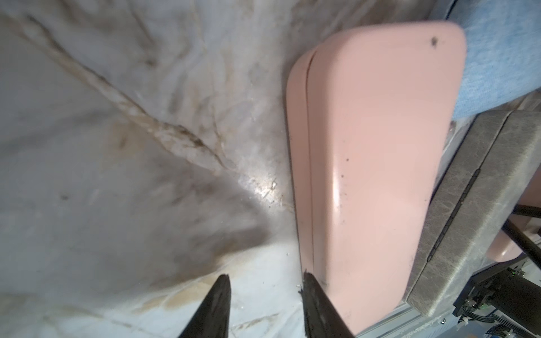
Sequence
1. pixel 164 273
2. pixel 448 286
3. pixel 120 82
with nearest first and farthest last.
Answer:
1. pixel 120 82
2. pixel 164 273
3. pixel 448 286

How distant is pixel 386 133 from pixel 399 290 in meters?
0.109

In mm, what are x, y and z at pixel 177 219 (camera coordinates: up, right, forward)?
(-19, -39, 83)

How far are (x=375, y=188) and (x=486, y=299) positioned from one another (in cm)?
42.2

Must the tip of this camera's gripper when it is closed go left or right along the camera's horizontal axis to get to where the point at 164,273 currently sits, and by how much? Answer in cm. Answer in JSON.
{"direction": "left", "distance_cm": 4.8}

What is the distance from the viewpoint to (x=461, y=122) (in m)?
0.140

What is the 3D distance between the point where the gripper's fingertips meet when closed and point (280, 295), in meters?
0.042

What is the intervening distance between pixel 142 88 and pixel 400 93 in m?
0.090

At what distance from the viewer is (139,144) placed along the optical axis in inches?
2.67

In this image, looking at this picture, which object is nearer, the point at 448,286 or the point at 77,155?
the point at 77,155

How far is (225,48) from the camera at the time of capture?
6.7 cm

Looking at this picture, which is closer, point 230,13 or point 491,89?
point 230,13

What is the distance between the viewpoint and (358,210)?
0.268ft

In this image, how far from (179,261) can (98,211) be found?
3.8 centimetres

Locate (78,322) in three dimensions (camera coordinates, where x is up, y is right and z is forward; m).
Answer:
(-0.060, -0.082, 0.082)

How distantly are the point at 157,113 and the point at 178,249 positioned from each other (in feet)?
0.186

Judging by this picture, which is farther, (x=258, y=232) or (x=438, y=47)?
(x=258, y=232)

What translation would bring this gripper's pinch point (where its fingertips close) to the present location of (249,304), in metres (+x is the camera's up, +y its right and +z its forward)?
(-0.026, -0.011, 0.024)

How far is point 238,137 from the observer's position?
8.0 cm

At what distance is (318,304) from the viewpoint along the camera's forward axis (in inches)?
2.82

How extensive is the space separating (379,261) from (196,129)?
0.362 ft

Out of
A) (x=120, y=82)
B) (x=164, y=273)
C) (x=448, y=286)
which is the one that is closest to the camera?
(x=120, y=82)

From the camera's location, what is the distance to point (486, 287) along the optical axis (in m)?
0.297

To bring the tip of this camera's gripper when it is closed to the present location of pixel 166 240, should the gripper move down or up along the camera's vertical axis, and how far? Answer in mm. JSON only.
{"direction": "up", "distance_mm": 23}

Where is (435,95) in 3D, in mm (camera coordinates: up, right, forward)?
(30, 68, 76)

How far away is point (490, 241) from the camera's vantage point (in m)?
0.155

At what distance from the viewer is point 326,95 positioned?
60 mm
